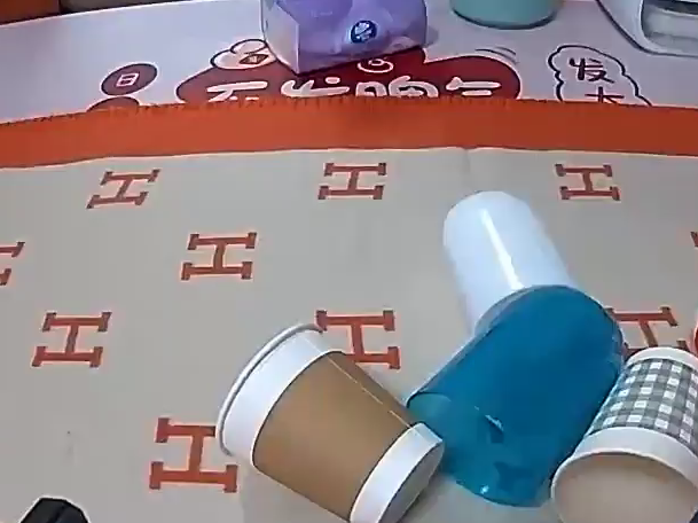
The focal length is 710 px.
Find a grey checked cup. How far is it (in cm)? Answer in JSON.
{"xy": [637, 463], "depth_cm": 27.3}
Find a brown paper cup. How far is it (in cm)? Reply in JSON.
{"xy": [326, 438], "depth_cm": 29.5}
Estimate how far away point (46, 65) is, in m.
0.67
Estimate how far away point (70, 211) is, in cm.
48.9
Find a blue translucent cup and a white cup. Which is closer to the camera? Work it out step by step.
Blue translucent cup: pixel (519, 404), depth ≈ 30.2 cm
White cup: pixel (504, 246), depth ≈ 37.9 cm
Compare the depths: 30.2 < 37.9
Closer to the camera: blue translucent cup
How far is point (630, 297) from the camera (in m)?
0.43
